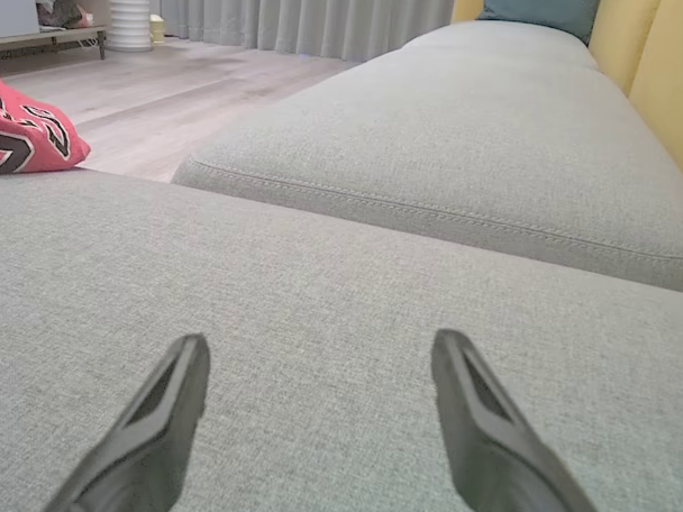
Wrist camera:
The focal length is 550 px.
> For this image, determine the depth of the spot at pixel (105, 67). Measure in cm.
roughly 277.5 centimetres
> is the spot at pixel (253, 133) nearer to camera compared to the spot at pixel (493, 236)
no
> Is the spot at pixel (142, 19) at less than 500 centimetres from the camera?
yes
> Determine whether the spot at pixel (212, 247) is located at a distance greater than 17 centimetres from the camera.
yes
